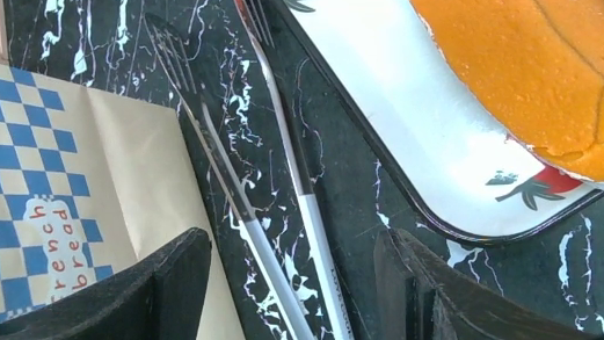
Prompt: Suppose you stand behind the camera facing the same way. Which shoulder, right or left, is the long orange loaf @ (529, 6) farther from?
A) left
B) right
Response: A)

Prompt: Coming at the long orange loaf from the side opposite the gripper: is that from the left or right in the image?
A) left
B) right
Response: B)

